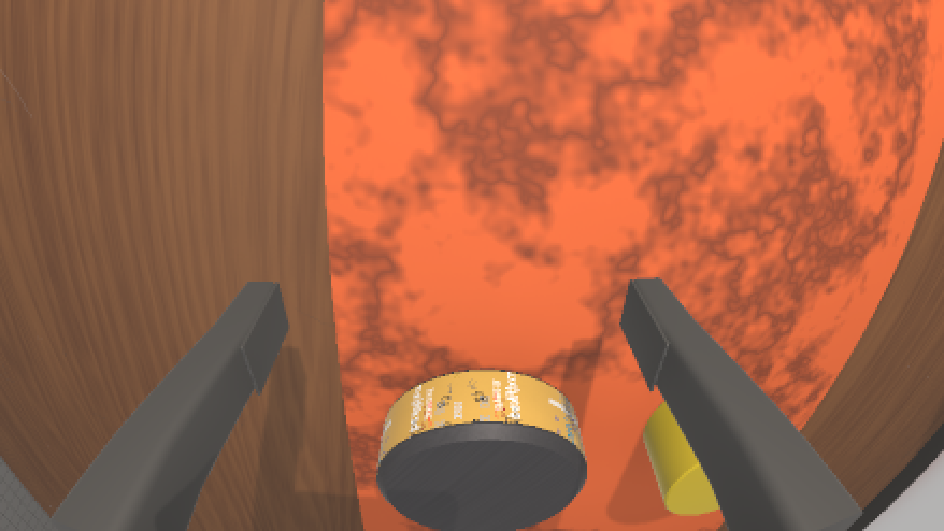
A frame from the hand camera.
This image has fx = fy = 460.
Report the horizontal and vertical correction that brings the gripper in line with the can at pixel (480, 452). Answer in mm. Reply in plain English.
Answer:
Translate 9 millimetres to the right and 60 millimetres down.
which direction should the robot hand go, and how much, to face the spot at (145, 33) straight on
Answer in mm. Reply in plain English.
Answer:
Approximately 102 millimetres to the left and 80 millimetres up.
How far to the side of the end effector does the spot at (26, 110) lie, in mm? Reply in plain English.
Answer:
Something like 176 millimetres to the left.
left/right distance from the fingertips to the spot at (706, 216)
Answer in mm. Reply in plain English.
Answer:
Probably 87 millimetres to the right.
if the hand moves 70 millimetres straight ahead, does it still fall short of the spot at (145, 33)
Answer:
no
